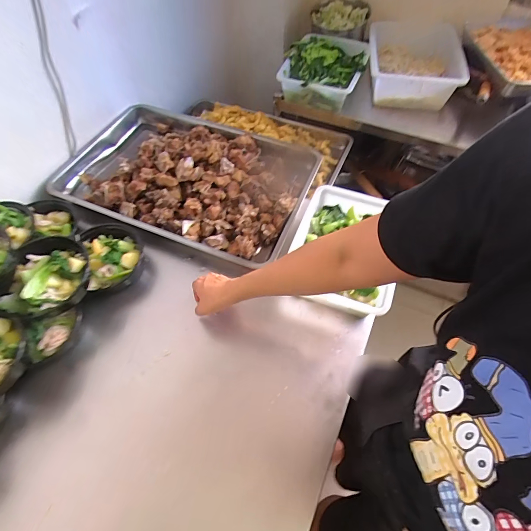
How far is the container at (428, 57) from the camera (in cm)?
103.9
